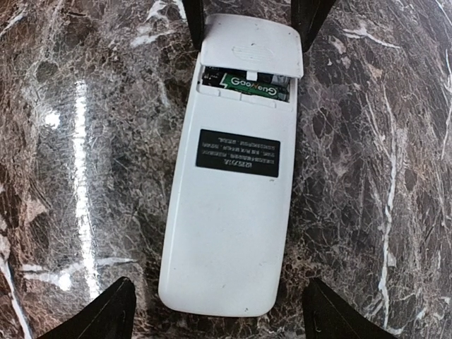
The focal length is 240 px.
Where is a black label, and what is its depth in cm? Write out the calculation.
Position in the image: (222, 151)
Endpoints: (198, 147), (279, 159)
Span in pixels = √((279 − 198)² + (159 − 147)²) = 82 px
True span ≈ 3.7 cm
Depth = focal length × true span / span in pixels = 240 × 3.7 / 82 = 10.8 cm
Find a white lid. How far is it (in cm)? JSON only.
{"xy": [242, 42], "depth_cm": 10.4}
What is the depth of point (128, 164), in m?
0.116
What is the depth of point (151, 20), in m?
0.131
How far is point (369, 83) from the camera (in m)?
0.145
